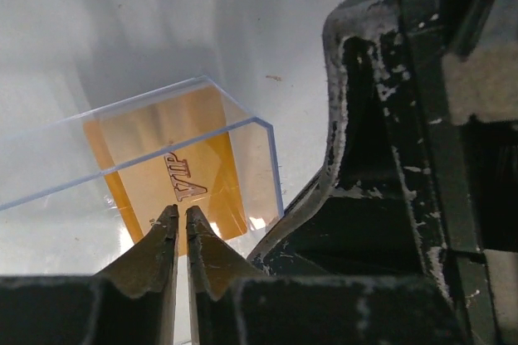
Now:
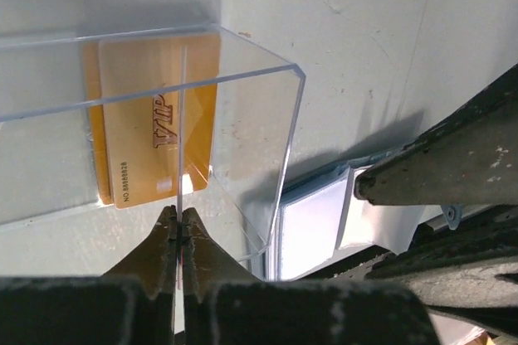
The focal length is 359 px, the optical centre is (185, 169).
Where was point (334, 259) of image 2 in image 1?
out of view
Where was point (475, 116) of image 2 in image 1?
moved
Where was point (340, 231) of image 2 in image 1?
hidden
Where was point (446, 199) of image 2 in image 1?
moved
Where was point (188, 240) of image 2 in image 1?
on the gripper
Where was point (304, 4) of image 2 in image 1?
hidden
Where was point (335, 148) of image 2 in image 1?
hidden
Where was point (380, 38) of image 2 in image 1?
hidden
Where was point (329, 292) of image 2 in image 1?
on the gripper
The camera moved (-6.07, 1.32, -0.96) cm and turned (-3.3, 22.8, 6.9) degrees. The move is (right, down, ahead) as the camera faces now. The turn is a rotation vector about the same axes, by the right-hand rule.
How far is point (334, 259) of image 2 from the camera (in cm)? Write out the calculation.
Same point in image 1: out of view, so can't triangulate
Depth: about 34.7 cm
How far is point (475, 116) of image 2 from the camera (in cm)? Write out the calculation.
Same point in image 1: it moved, so can't triangulate
Depth: about 10.7 cm
